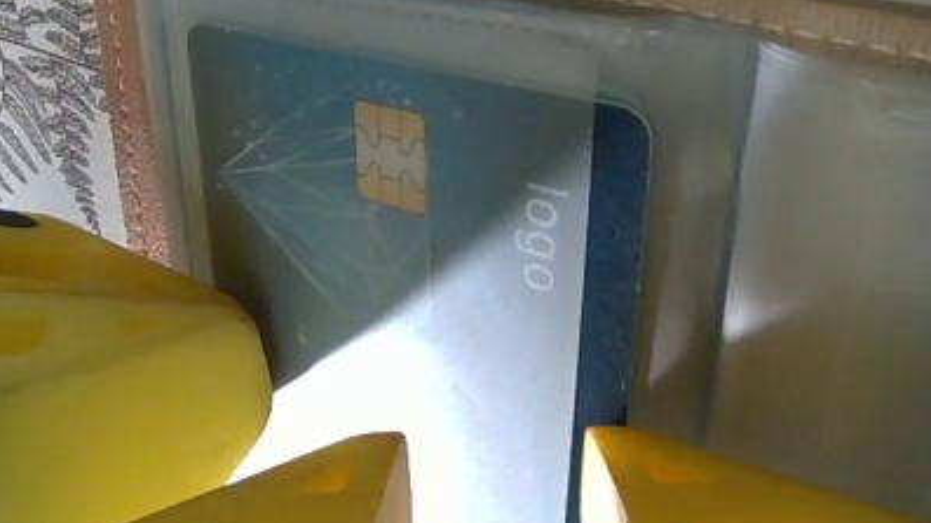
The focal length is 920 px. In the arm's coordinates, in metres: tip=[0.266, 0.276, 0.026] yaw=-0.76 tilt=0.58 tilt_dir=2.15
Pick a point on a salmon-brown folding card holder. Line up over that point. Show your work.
Salmon-brown folding card holder: at (519, 198)
Going straight down, the gripper lands at: (527, 444)
Gap right in the picture ≈ 0.000 m
Gap up in the picture ≈ 0.029 m
Picture right, in the arm's axes = (cos(yaw), sin(yaw)) = (cos(-0.76), sin(-0.76)) = (0.725, -0.689)
Picture up, in the arm's axes = (-sin(yaw), cos(yaw)) = (0.689, 0.725)
Move = gap right * picture right + gap up * picture up = 0.000 * (0.725, -0.689) + 0.029 * (0.689, 0.725) = (0.020, 0.021) m
Target = tip + move = (0.266, 0.276) + (0.020, 0.021) = (0.286, 0.297) m
Length of the move = sqrt(0.020^2 + 0.021^2) = 0.029 m
Already lined up (within 0.02 m)? 0.029 >= 0.02, so no
